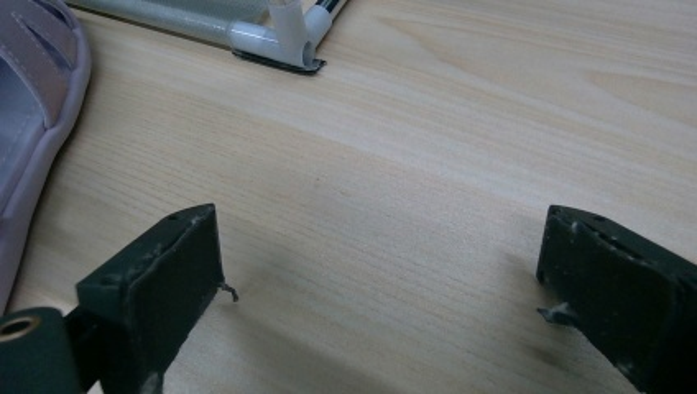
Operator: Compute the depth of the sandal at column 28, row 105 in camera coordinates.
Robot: 5.0 inches.
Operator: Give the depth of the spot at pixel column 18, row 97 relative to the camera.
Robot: 5.1 inches.
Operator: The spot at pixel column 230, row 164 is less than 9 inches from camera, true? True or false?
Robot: True.
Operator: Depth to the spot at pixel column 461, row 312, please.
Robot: 3.9 inches.
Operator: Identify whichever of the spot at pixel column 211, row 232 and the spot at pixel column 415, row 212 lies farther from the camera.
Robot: The spot at pixel column 415, row 212.
